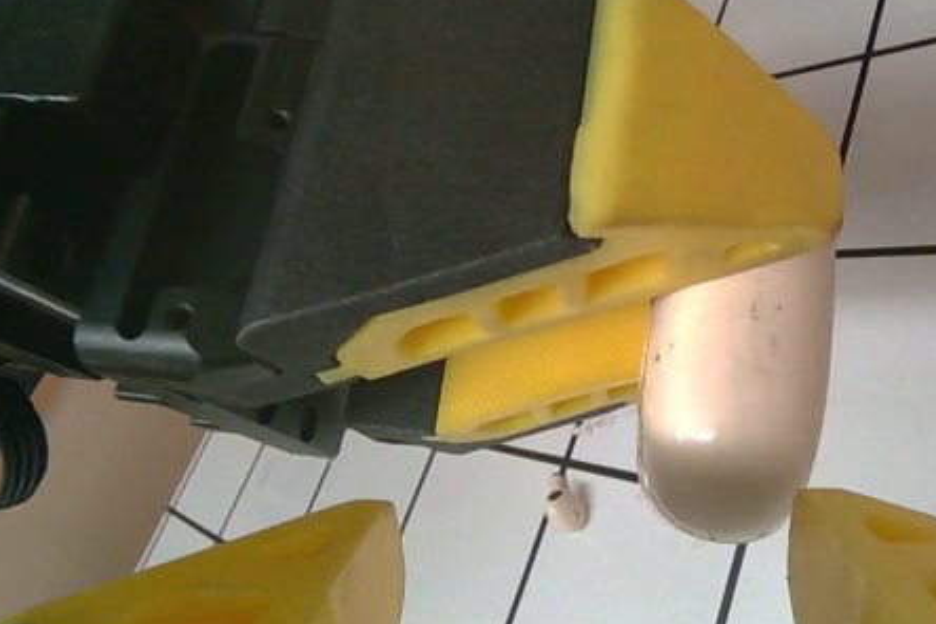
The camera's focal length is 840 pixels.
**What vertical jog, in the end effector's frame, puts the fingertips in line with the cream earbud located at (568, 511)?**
In the end effector's frame, the vertical correction needed to align with the cream earbud located at (568, 511) is 179 mm down.

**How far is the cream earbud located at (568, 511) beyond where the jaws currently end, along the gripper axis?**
In the gripper's forward direction, the gap from the tips to the cream earbud located at (568, 511) measures 185 mm.

